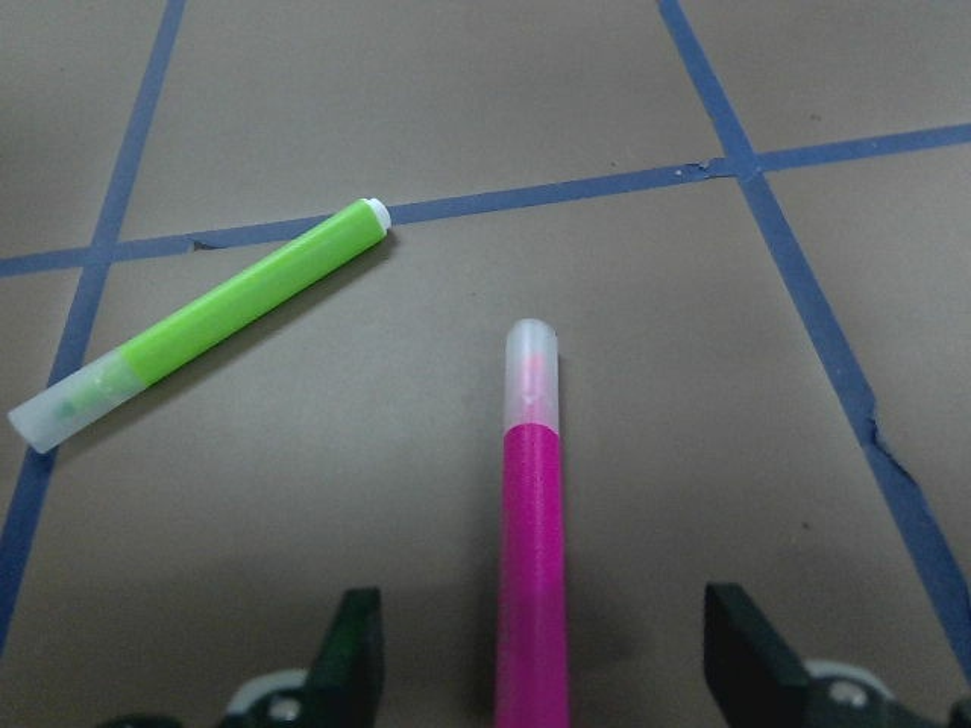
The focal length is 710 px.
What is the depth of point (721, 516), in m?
0.183
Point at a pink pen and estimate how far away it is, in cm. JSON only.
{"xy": [531, 668], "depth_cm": 15.6}
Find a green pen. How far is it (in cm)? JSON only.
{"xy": [85, 395], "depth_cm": 21.2}
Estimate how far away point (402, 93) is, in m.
0.304
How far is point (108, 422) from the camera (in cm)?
22.0
